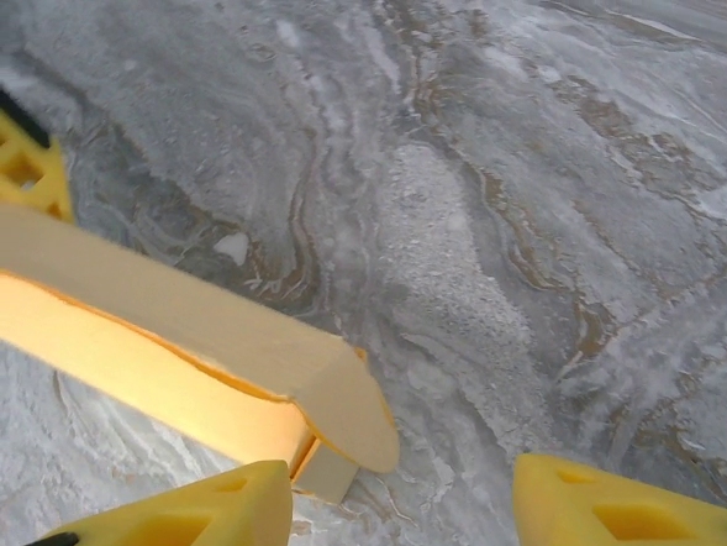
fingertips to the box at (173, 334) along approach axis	4 centimeters.
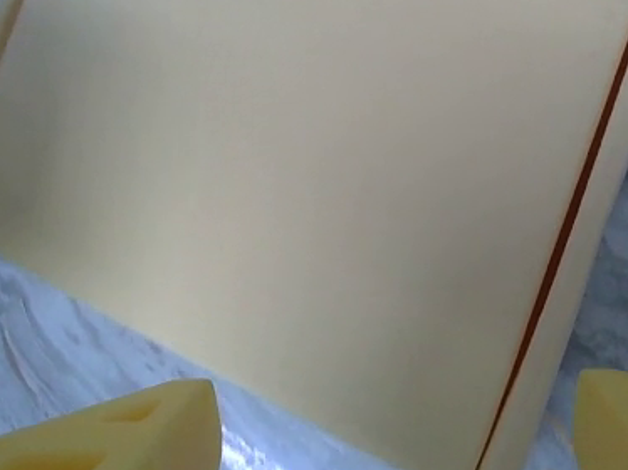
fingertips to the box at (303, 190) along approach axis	4 centimeters.
